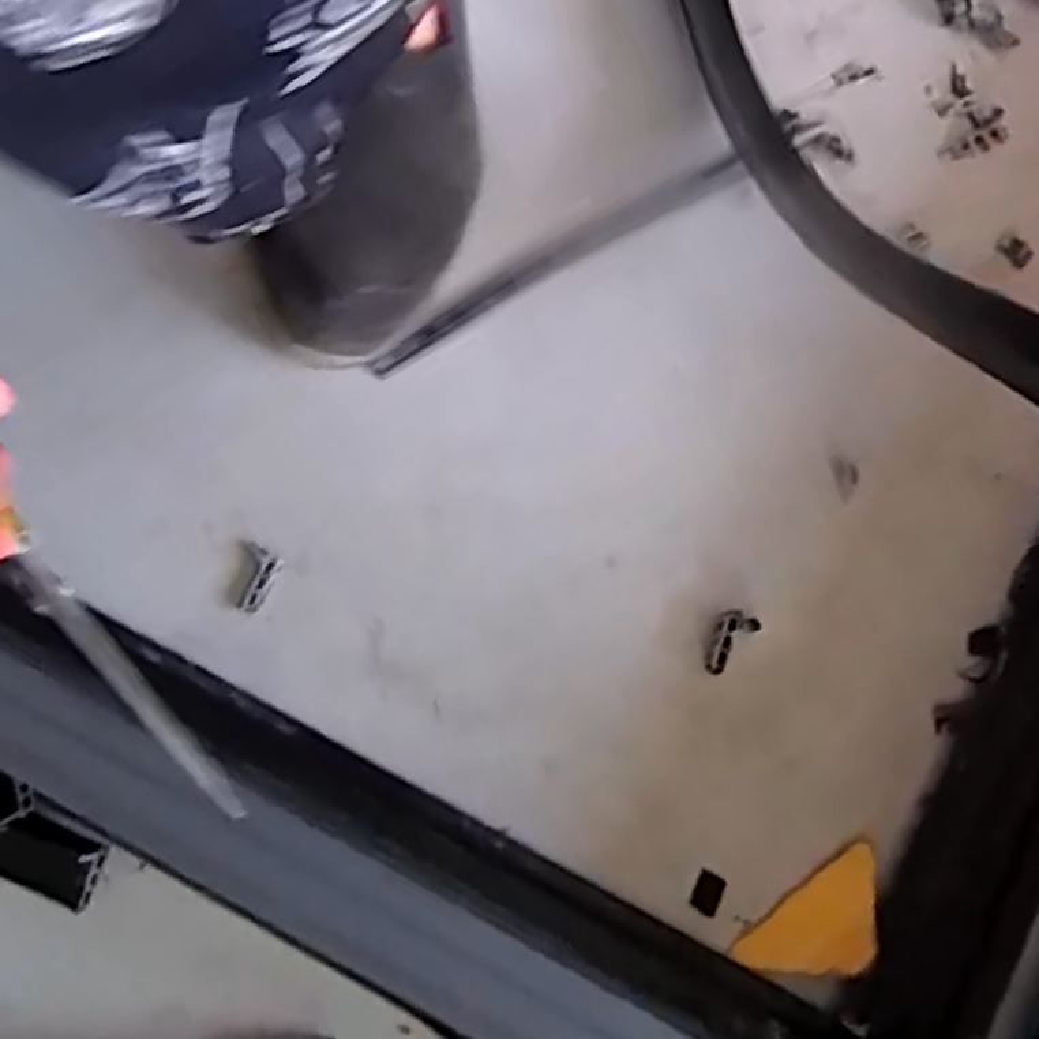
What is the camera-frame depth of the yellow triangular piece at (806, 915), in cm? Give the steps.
Edge pixels: (731, 958), (870, 844)
Physical span parallel to the image plane ≈ 7.6 cm
Span in the image = sqrt((870 - 731)^2 + (958 - 844)^2) = 180 px
Focal length ≈ 970 px
Distance = focal length * physical span / span in the image = 970 * 7.6 / 180 = 41.0 cm
